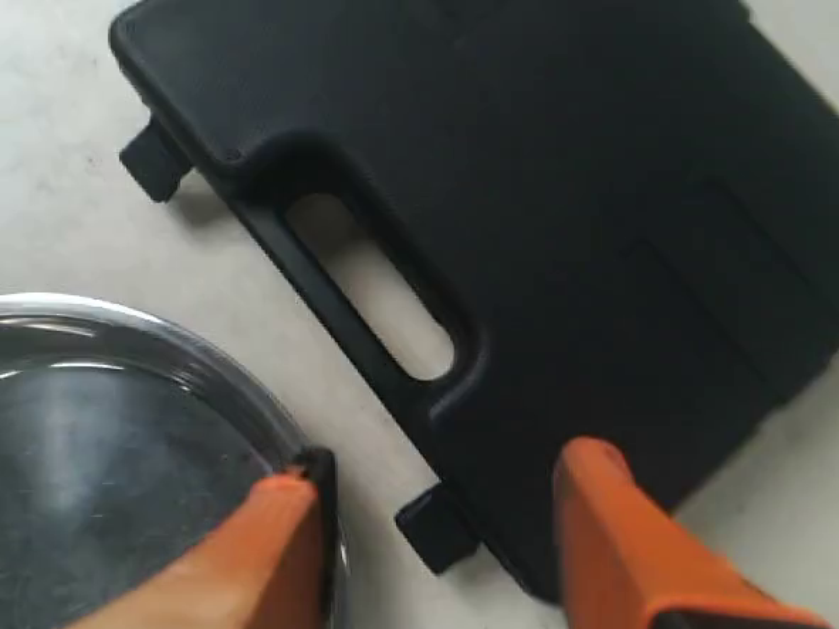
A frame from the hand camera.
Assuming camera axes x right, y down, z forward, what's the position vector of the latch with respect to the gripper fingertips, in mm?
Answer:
(-4, 49, 141)
